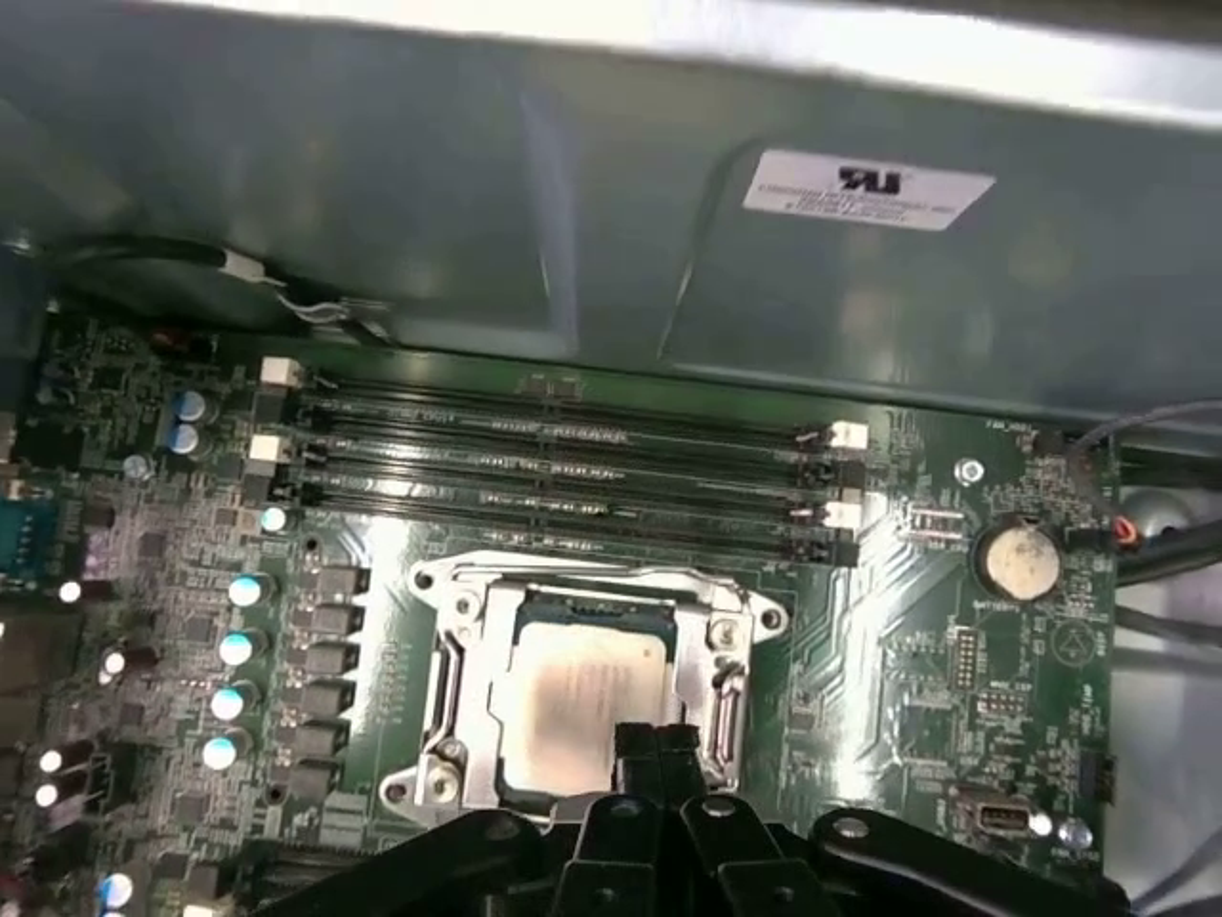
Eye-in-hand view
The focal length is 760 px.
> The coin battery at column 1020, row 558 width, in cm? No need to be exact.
2 centimeters
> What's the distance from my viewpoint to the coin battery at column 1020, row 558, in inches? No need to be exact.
8 inches
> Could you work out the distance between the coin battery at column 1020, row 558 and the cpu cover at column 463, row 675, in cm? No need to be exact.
15 centimeters
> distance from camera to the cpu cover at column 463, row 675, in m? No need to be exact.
0.20 meters
